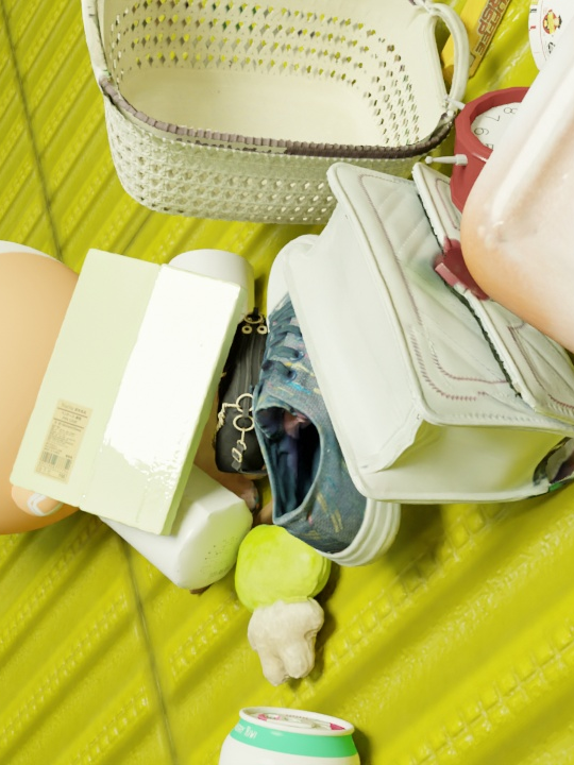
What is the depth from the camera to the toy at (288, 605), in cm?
69.1
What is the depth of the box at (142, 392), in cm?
70.0
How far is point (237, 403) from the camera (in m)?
0.70
